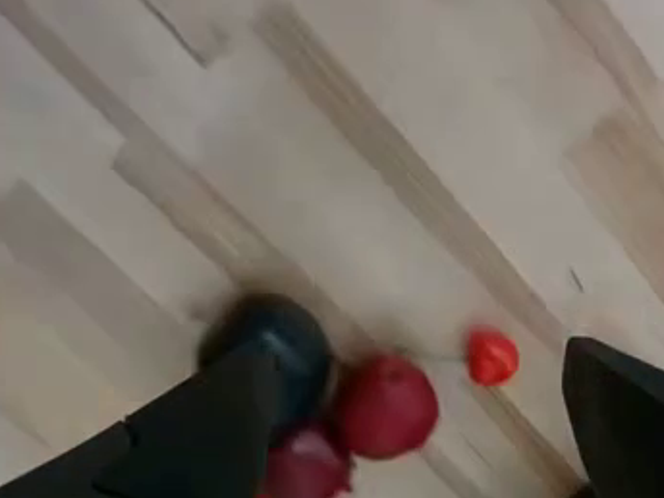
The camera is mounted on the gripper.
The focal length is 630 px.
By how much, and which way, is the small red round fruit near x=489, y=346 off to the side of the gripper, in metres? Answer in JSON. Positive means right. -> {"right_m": 0.043}
